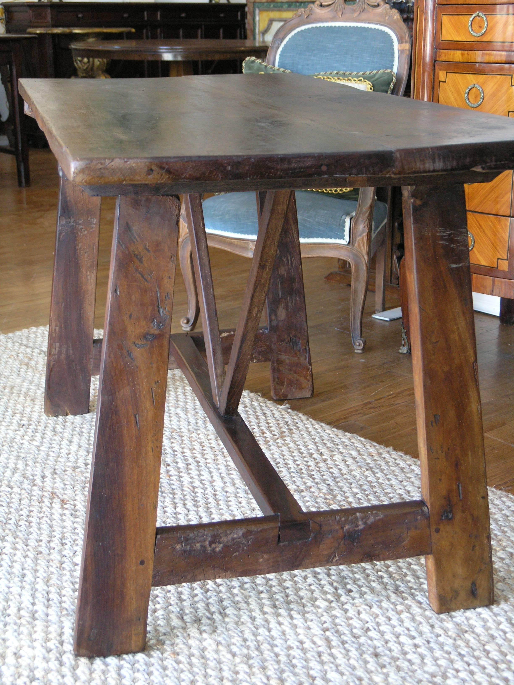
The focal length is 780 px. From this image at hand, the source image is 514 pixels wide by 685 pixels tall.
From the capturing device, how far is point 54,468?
57.5 inches

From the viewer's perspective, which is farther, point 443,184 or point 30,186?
point 30,186

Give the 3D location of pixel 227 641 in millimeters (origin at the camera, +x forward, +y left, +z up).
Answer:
(994, 38, -381)

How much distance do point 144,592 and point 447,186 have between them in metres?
0.62

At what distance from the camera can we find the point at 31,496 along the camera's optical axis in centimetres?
135

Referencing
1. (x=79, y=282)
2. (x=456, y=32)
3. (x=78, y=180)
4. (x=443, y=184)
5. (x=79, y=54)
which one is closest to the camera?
(x=78, y=180)

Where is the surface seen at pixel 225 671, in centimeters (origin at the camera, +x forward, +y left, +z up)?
(94, 4, -40)

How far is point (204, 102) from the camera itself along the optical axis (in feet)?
3.90

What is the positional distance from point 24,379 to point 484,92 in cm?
138

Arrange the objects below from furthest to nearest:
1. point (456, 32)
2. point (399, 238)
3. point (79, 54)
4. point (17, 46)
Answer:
point (17, 46) → point (79, 54) → point (399, 238) → point (456, 32)

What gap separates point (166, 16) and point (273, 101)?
6.15 meters

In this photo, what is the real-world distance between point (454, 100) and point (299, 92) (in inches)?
35.0

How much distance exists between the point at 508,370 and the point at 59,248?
44.6 inches

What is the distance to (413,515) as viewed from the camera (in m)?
1.02

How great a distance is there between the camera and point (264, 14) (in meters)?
5.65

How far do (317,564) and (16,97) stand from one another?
421cm

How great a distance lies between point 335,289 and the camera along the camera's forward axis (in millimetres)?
2648

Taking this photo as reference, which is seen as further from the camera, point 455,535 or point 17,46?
point 17,46

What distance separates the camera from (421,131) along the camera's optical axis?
0.94 m

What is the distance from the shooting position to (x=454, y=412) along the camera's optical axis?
100 centimetres

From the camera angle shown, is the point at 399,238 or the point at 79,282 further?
the point at 399,238

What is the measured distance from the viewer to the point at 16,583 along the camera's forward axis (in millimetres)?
1109

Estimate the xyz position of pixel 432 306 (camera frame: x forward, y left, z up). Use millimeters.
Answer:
(966, -217, 44)
